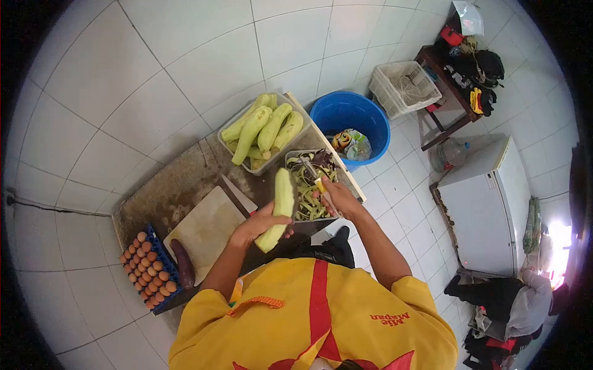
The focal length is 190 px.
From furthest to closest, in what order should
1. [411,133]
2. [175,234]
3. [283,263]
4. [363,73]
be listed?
[411,133]
[363,73]
[175,234]
[283,263]

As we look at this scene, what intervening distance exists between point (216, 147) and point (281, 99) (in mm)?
312

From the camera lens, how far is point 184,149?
679mm

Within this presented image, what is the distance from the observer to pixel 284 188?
459 mm

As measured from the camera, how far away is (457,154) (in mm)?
1165

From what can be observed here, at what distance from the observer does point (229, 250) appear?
16.09 inches

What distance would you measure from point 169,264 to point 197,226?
19.3cm

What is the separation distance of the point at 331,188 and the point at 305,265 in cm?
19.4

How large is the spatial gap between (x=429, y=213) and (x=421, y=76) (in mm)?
1167

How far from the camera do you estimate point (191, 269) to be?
562 millimetres

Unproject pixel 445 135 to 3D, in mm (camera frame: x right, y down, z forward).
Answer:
(1353, -484, 1269)

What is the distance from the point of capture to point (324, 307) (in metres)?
0.251

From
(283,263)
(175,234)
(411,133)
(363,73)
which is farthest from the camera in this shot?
(411,133)

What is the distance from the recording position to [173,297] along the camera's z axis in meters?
0.516

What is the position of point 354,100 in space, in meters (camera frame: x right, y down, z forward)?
(0.345, -0.525, 1.002)

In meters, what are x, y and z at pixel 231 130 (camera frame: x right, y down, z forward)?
(-0.199, -0.181, 0.544)

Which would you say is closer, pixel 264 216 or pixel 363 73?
pixel 264 216

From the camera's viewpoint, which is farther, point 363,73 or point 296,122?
point 363,73

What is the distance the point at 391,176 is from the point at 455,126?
824 mm

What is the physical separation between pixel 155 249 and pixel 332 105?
3.815 ft

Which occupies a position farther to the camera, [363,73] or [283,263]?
[363,73]

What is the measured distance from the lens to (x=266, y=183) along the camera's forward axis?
26.04 inches

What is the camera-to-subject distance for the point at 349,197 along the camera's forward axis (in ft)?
1.431
